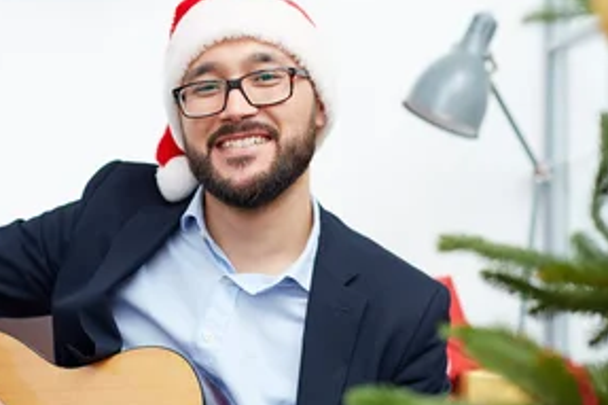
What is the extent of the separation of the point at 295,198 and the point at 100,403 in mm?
455

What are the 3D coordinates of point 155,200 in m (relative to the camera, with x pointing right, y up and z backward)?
(-0.23, 0.00, -2.13)

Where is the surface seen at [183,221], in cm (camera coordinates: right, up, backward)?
(-19, -3, -207)

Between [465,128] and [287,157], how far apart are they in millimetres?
621

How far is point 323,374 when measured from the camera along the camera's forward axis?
179 cm

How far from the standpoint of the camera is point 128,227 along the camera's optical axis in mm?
2050

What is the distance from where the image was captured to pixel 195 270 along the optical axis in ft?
6.62

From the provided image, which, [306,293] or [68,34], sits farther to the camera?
[68,34]

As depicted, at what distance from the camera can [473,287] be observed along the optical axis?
277cm

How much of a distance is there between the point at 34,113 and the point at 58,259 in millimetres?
746

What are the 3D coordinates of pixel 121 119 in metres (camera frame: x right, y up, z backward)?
(-0.38, 0.17, -2.79)

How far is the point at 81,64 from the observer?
110 inches

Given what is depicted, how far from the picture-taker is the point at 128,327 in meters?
1.95

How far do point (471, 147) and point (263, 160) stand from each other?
3.21ft

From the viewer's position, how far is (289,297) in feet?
6.42

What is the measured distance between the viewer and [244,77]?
2012 mm

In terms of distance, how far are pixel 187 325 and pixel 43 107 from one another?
986 millimetres

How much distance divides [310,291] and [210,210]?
264 millimetres

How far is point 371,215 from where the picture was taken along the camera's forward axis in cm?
281

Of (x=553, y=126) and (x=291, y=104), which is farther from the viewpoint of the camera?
(x=553, y=126)

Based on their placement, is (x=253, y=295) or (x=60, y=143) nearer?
(x=253, y=295)
